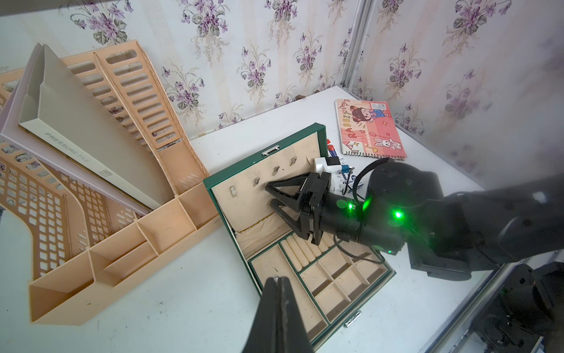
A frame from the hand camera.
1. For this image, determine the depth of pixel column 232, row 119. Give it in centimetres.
72 centimetres
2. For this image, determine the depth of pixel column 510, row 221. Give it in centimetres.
18 centimetres
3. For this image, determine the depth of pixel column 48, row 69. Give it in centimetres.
30 centimetres
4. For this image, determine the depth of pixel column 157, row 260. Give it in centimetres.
39 centimetres
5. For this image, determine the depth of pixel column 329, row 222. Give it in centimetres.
28 centimetres
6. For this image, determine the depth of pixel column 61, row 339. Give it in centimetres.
35 centimetres
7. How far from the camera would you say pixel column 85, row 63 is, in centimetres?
40 centimetres
